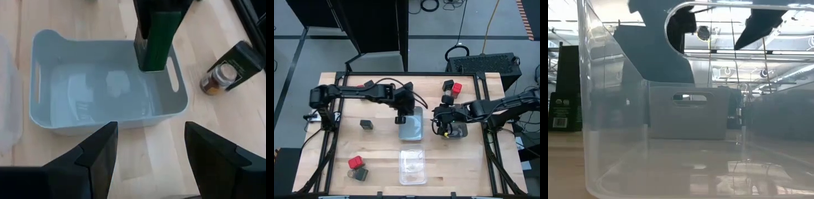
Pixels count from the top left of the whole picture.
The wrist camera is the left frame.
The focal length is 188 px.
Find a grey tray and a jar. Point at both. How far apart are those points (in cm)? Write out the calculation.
Grey tray: at (103, 88), depth ~ 31.8 cm
Jar: at (218, 78), depth ~ 31.4 cm
Gap in the image plane ~ 19.4 cm
Depth gap = 31.8 - 31.4 = 0.4 cm
Total distance = sqrt(gap in the image plane**2 + depth gap**2) = sqrt(19.4**2 + 0.4**2) = 19.4 cm
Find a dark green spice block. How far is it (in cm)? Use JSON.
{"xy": [157, 40], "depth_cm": 19.4}
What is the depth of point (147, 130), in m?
0.305
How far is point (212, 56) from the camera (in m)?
0.396
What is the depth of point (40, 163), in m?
0.256
